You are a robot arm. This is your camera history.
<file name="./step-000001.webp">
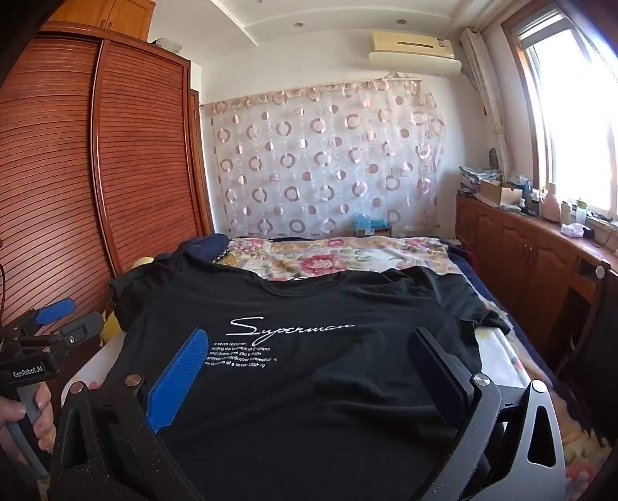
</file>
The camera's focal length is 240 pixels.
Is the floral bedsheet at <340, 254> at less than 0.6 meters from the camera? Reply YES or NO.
NO.

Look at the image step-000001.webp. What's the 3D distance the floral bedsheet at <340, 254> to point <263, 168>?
1.32 meters.

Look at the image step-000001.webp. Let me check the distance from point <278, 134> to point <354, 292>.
2.03 meters.

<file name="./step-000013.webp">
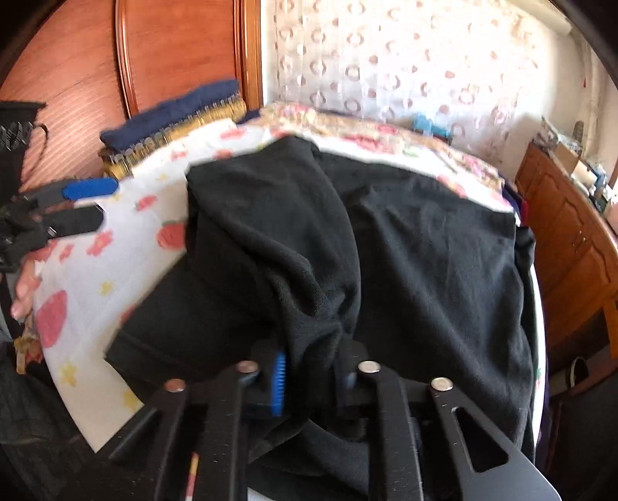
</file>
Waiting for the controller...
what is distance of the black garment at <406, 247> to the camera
0.16 meters.

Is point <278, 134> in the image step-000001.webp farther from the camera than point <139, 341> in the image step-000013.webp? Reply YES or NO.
YES.

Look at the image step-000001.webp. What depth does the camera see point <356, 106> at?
1.74 meters.

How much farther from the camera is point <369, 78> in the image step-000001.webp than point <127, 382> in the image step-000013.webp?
1.50 meters.

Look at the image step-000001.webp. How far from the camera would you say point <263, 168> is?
2.09 meters.

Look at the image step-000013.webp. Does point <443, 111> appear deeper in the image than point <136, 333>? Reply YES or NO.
YES.

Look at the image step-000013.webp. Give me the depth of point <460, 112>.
1.27 meters.

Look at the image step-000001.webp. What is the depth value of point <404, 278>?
0.39 meters.

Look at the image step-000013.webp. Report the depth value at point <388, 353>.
0.12 meters.

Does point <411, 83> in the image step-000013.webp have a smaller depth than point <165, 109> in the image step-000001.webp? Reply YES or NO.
NO.

